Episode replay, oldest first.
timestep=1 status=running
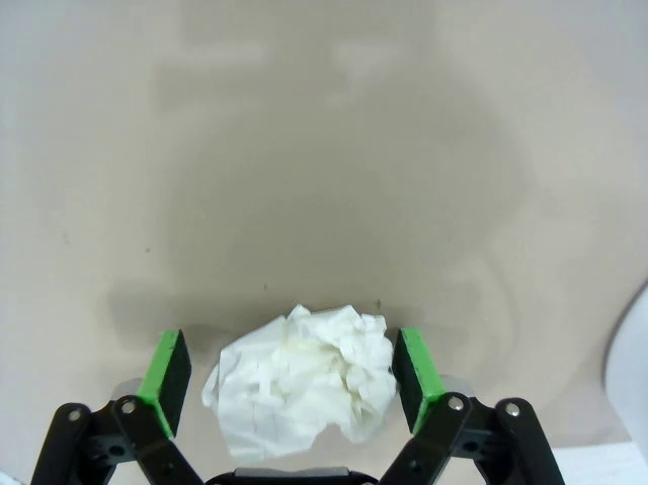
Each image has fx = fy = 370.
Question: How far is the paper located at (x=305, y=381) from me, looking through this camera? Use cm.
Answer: 12.1

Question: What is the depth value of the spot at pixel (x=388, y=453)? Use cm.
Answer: 19.4

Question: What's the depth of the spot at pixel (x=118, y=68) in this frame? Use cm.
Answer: 9.5

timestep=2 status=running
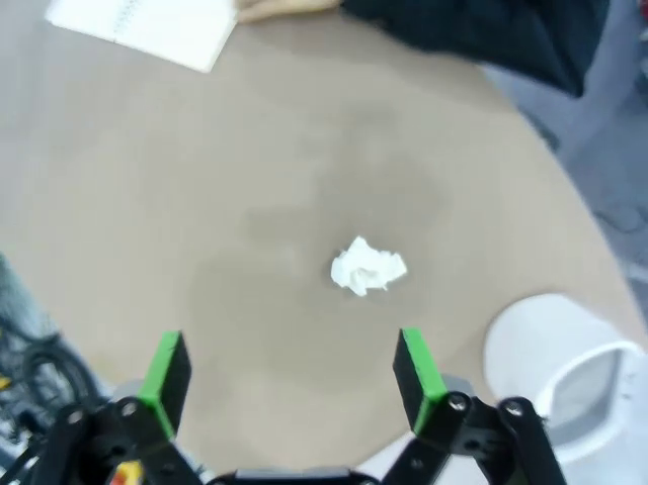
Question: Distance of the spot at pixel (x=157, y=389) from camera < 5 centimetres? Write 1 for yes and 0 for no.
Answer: 0

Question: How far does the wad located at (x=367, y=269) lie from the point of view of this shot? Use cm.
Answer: 35.3

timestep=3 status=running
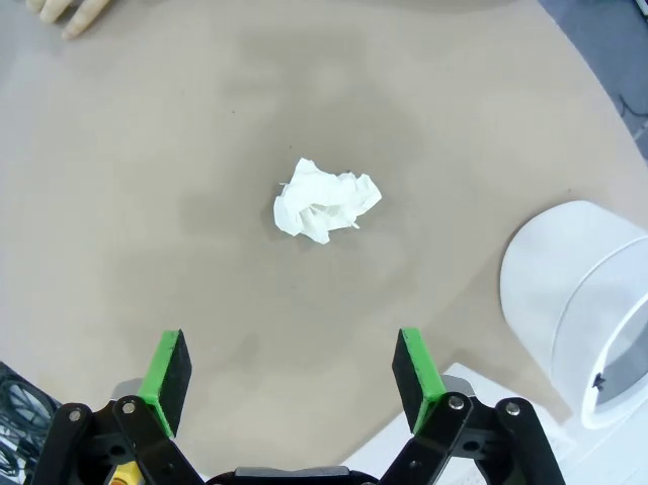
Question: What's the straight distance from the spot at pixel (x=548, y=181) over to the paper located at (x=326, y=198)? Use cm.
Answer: 18.7

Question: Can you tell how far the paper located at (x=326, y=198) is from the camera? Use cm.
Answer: 23.4

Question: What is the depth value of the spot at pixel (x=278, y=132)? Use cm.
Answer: 23.5

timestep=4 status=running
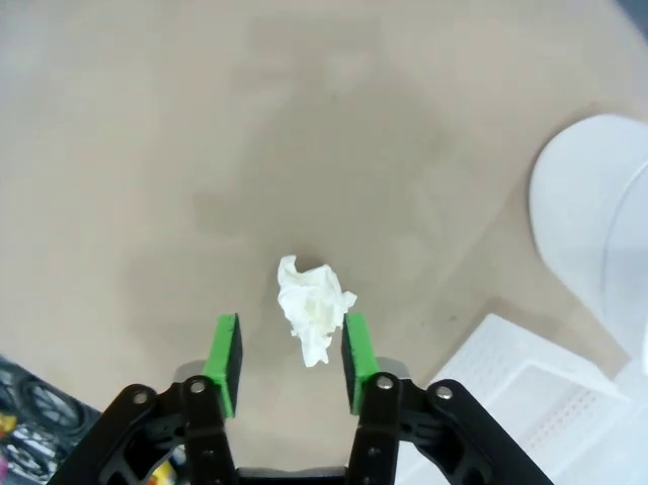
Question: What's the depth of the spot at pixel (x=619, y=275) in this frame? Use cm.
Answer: 15.0

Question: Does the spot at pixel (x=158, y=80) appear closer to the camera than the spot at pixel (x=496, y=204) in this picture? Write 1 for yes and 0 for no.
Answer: 1

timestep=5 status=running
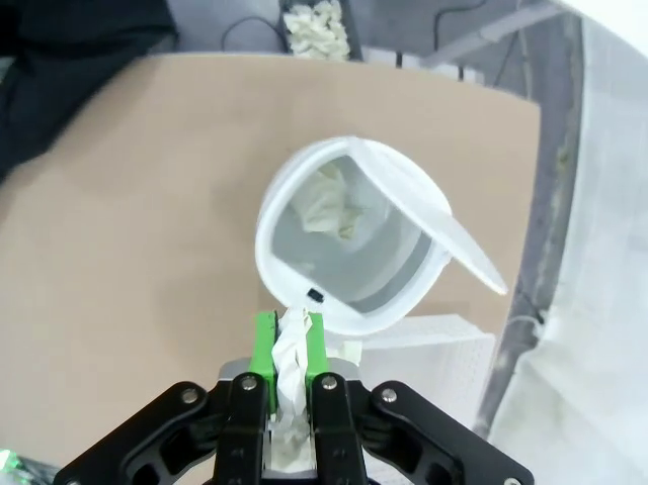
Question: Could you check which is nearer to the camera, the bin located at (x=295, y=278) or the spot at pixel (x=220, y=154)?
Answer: bin located at (x=295, y=278)

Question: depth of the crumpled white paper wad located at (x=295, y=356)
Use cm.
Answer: 12.6

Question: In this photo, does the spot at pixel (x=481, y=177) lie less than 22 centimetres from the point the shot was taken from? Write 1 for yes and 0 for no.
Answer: 0

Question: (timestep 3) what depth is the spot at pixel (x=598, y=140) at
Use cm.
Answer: 24.9

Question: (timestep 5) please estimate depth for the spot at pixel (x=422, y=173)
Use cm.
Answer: 24.2

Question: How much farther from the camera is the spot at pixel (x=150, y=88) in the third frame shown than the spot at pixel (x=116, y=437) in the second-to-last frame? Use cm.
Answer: 13.9

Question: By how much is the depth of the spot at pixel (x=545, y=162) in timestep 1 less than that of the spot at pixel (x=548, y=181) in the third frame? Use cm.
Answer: 14.7

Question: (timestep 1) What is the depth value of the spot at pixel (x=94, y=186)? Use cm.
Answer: 11.2

